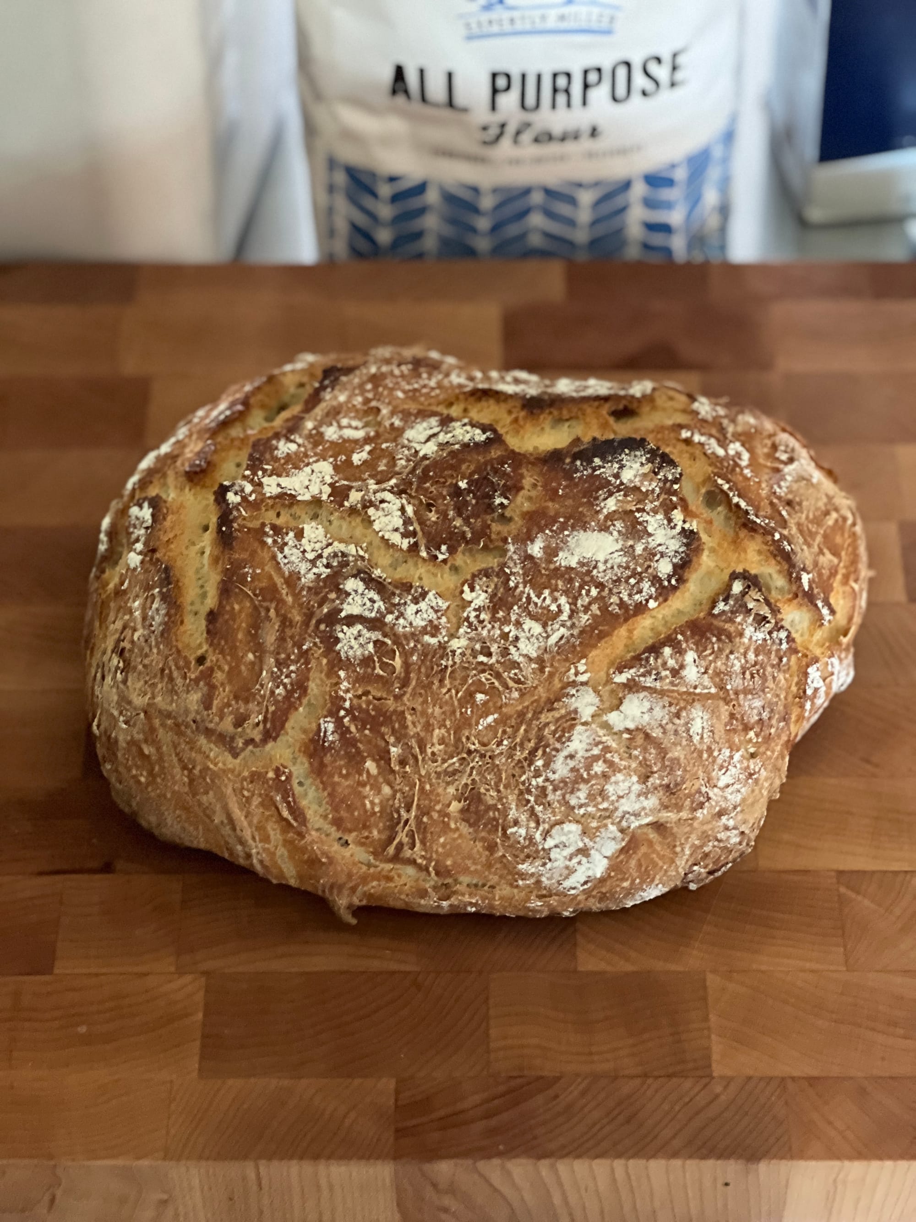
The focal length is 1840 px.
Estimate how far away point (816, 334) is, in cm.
70.7
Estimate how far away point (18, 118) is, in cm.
69.3
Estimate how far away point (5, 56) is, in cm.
67.1
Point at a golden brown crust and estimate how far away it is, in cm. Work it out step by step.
Location: (466, 636)
Edges: (87, 642), (856, 623)
Size in the image = √((856 − 87)² + (642 − 623)²) = 769 px
Actual size ≈ 24.0 cm
Depth = focal length × actual size / size in the image = 1840 × 24.0 / 769 = 57.4 cm
